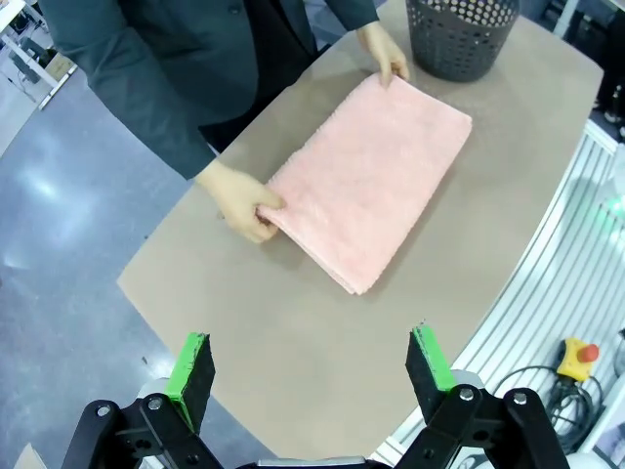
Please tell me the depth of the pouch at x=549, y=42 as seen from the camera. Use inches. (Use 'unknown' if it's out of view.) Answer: unknown
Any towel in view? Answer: Yes
